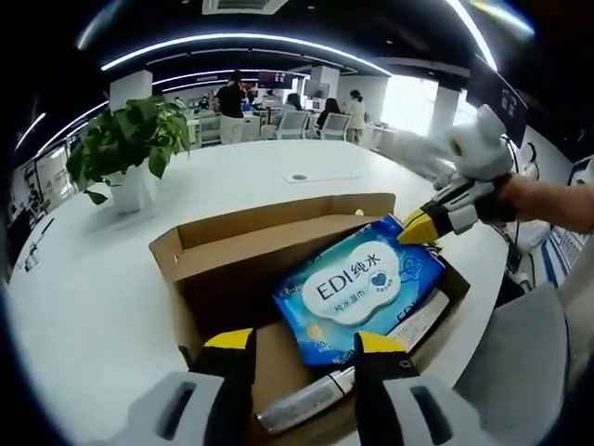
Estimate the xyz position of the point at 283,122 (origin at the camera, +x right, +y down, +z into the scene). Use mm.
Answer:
(-297, -1585, 2220)

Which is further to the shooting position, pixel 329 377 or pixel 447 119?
pixel 447 119

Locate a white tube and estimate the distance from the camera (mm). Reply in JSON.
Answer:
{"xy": [299, 405], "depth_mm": 125}

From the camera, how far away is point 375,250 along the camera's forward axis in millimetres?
207

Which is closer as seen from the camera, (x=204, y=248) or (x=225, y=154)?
(x=204, y=248)

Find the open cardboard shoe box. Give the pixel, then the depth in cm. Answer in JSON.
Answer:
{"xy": [190, 264], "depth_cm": 18.4}

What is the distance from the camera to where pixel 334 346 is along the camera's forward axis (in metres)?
0.156

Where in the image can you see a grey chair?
(520, 372)

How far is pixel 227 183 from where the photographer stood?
50.1 centimetres

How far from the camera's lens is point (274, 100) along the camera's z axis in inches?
98.67

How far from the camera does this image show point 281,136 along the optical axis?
7.764ft

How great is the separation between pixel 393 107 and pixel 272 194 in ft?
17.026

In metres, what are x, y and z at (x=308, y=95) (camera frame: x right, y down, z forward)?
(0.046, -2.650, 2.798)

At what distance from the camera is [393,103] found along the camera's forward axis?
3681 millimetres

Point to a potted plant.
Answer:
(120,154)

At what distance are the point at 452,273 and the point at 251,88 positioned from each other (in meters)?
6.694

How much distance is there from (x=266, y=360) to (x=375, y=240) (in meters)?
0.180

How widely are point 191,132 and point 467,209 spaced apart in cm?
341.7

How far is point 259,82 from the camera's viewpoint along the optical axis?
2.197 metres

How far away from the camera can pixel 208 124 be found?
88.02 inches
